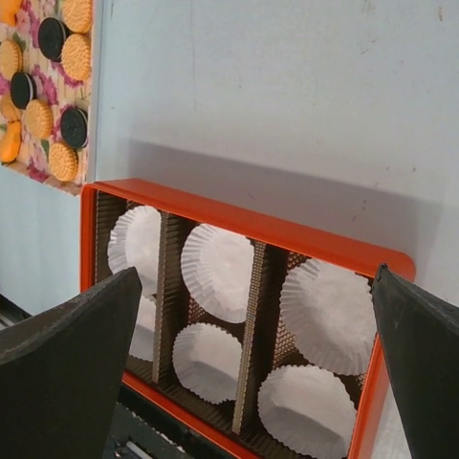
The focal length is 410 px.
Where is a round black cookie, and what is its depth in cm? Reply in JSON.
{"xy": [24, 90], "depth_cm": 51.9}
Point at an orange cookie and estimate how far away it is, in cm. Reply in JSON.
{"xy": [63, 160], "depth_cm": 49.8}
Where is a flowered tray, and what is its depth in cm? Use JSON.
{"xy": [63, 91], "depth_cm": 49.0}
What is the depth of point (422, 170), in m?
0.29
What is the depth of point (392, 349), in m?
0.13
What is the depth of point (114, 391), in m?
0.12
